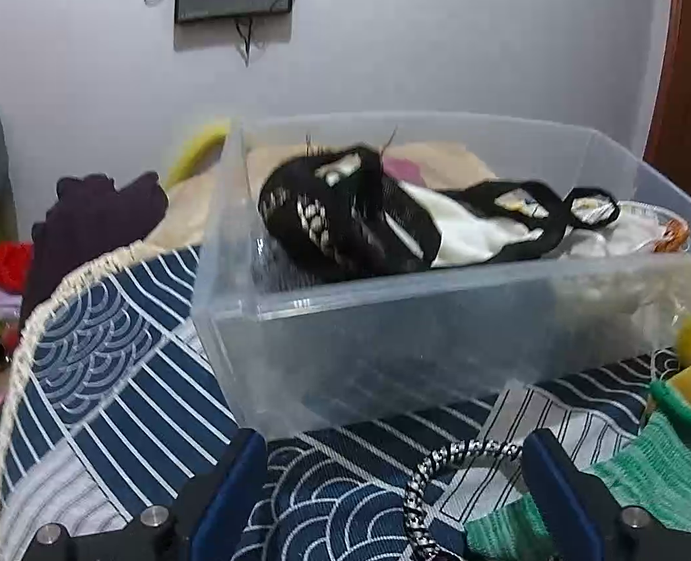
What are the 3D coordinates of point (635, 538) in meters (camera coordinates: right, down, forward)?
(0.055, 0.048, 0.050)

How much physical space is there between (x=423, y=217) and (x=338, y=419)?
0.083 metres

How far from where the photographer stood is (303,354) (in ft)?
0.378

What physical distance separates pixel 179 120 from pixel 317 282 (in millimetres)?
1462

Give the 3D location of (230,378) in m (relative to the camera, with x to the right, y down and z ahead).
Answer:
(-0.034, 0.028, 0.114)

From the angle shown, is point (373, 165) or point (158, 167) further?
point (158, 167)

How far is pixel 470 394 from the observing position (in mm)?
157

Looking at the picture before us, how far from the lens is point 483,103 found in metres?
1.550

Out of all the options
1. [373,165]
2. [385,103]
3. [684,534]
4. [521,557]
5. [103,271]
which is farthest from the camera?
[385,103]

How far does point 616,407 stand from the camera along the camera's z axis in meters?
0.151

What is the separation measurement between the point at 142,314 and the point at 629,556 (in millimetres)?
228

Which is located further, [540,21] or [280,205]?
[540,21]

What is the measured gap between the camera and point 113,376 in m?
0.171

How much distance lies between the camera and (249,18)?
3.870 feet

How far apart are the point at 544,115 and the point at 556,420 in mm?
1886

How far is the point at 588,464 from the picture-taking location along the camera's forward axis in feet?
0.433

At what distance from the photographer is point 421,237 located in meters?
0.147

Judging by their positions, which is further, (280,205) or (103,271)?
(103,271)

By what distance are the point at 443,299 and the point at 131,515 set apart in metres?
0.138

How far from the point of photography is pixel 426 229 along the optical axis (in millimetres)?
149

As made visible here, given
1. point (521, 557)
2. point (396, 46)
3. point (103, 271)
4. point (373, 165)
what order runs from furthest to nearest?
point (396, 46)
point (103, 271)
point (373, 165)
point (521, 557)

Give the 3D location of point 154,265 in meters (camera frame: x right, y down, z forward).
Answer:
(-0.117, -0.012, 0.230)

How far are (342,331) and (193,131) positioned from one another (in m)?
1.480
